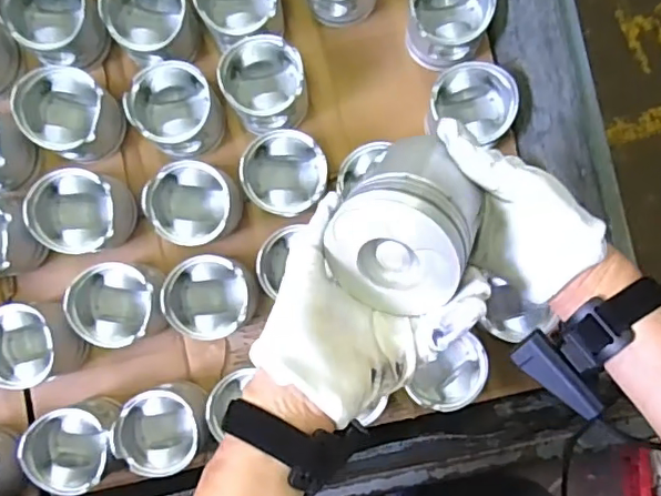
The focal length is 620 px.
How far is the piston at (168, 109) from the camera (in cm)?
71.1
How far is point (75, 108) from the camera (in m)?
0.67
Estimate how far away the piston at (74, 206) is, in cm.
70.3
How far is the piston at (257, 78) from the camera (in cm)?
72.6
